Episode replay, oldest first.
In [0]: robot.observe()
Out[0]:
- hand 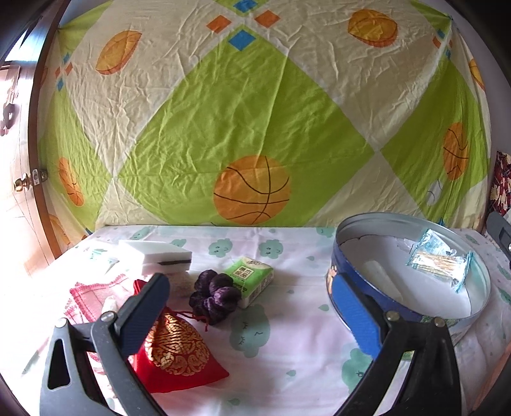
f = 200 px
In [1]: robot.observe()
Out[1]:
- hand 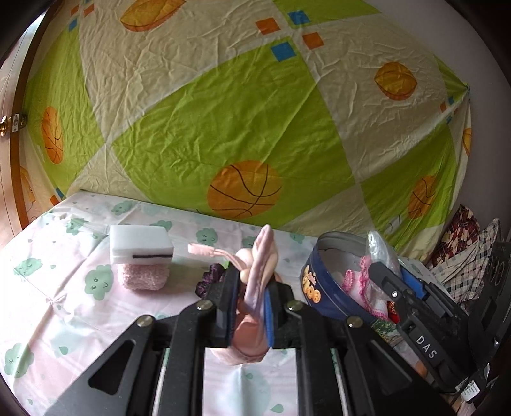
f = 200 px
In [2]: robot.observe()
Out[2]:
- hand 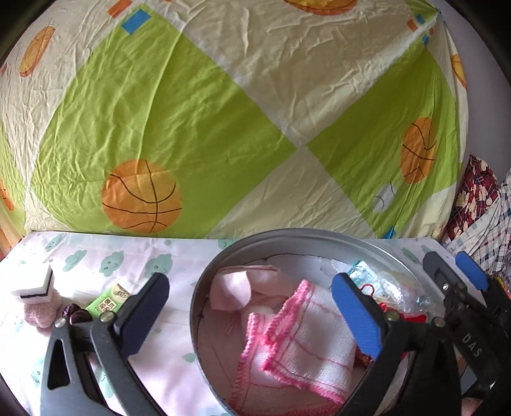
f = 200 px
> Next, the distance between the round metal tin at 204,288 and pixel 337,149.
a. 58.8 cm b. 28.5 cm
b
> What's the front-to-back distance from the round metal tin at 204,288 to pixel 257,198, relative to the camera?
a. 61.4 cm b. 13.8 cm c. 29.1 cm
b
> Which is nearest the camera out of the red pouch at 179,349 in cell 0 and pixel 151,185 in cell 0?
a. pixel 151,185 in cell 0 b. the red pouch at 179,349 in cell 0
b
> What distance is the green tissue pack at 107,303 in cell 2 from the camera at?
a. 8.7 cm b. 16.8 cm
b
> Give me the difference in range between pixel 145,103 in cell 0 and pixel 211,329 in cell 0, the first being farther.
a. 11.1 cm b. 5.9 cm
a
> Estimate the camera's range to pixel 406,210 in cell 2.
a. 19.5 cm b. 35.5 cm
b
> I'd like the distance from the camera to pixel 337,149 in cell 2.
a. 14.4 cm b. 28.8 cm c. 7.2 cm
b
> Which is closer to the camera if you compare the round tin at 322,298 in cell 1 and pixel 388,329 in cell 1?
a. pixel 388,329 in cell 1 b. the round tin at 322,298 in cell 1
a
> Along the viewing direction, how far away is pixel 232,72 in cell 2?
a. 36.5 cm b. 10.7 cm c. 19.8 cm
c
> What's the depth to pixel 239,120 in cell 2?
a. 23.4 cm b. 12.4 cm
a
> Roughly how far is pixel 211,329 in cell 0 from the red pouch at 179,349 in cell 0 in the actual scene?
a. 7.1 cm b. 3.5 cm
a
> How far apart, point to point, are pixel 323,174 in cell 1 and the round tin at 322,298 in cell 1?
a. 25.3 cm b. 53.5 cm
a
